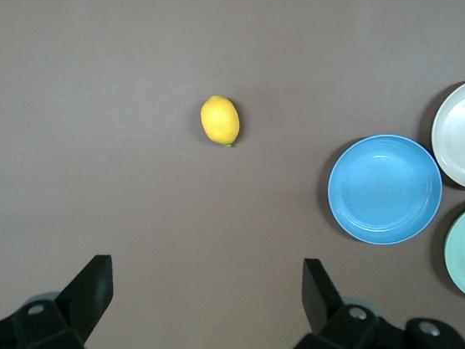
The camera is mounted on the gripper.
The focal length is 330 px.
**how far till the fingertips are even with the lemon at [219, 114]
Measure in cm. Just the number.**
39.2

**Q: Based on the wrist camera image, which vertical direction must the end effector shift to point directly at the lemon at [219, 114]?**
up

